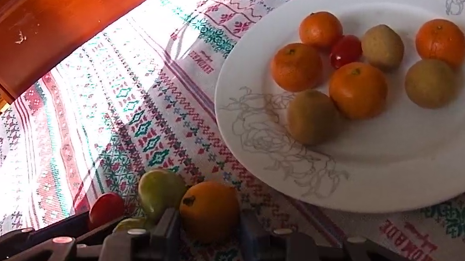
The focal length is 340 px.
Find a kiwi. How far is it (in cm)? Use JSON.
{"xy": [314, 117], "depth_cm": 16.3}
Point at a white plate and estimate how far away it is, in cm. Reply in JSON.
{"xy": [412, 156], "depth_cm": 14.3}
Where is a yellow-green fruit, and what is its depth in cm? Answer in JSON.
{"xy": [430, 82], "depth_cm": 14.2}
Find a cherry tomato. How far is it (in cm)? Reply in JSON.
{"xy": [347, 52], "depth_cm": 19.0}
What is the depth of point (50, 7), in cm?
34.0
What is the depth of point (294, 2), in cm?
25.4
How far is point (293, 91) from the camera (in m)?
0.199
